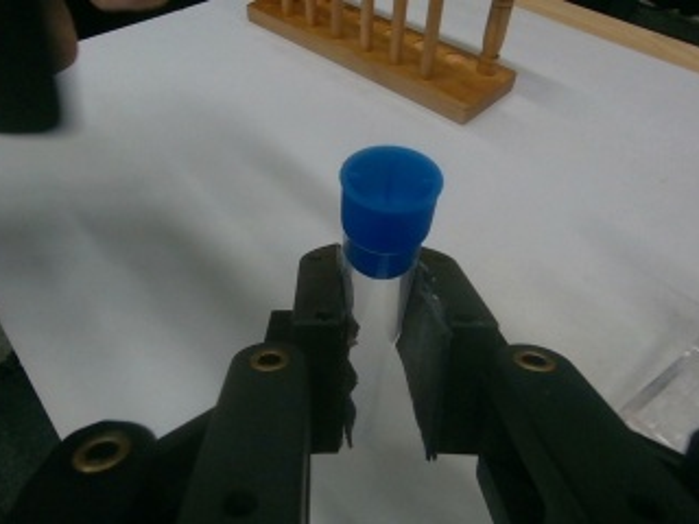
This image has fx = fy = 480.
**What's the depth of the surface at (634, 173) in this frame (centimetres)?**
Roughly 31.3cm.

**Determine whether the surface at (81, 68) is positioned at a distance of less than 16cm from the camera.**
Nope.

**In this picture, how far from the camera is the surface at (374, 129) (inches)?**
13.2in.

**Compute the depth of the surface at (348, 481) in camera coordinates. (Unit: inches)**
Approximately 7.3in.

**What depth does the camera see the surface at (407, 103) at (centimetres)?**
Estimated at 35.6cm.

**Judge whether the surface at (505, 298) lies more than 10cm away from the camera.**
Yep.

